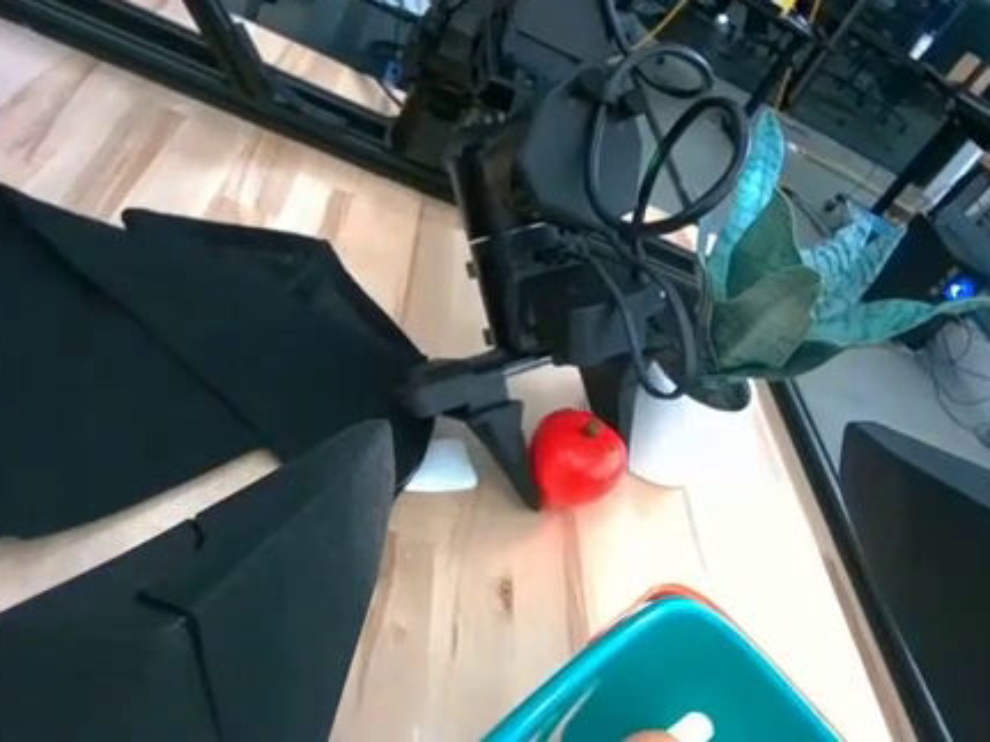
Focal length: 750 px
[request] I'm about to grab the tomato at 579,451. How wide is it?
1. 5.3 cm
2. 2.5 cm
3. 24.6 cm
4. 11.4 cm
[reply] 1
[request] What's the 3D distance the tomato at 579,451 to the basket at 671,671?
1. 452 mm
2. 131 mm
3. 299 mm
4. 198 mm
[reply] 2
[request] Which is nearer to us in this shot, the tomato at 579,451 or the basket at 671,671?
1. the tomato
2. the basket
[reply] 2
